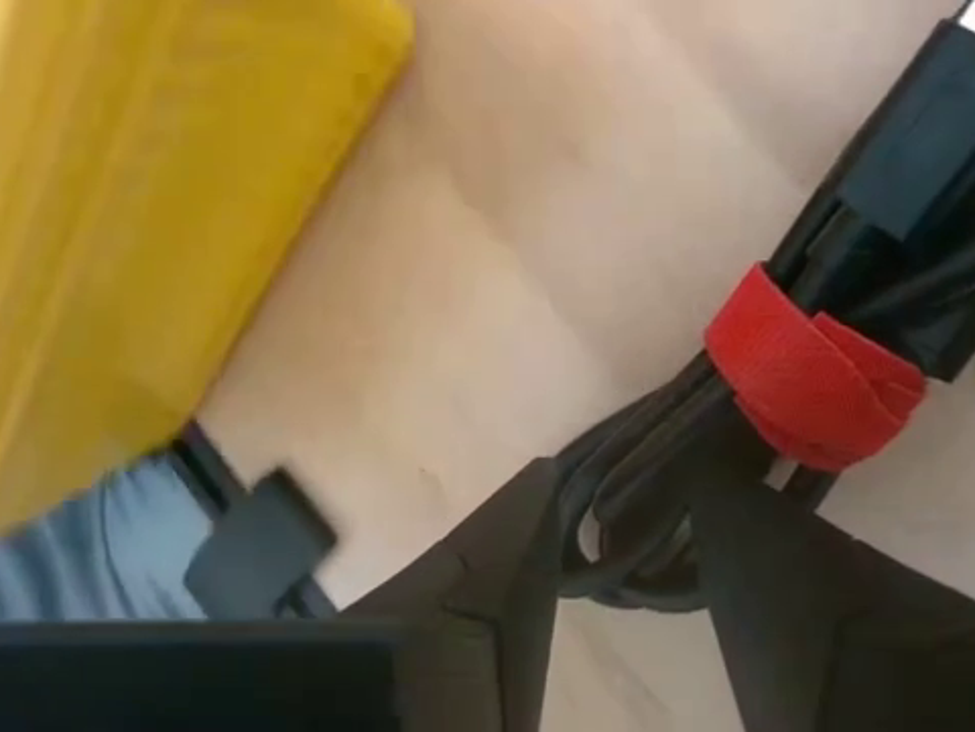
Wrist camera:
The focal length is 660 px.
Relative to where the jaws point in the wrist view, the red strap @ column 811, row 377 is 1.0 inches up.
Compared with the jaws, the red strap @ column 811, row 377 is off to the right.
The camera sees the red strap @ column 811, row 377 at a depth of 3.2 inches.
